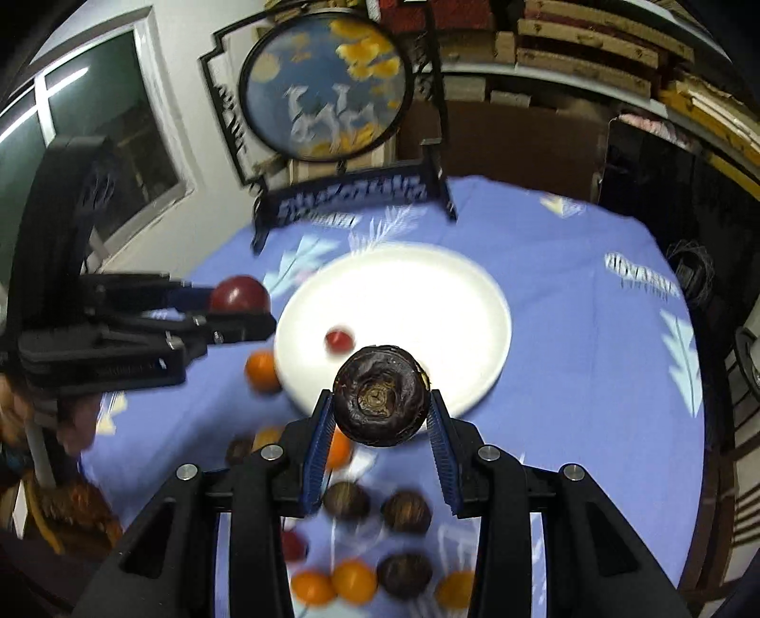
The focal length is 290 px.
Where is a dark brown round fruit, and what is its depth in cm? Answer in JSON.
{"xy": [381, 389], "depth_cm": 11.5}
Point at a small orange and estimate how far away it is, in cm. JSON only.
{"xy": [260, 365], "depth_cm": 28.4}
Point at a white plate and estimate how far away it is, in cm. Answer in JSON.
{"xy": [423, 299], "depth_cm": 35.6}
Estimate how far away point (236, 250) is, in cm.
54.0
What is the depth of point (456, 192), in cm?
56.2
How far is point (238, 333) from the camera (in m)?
0.139
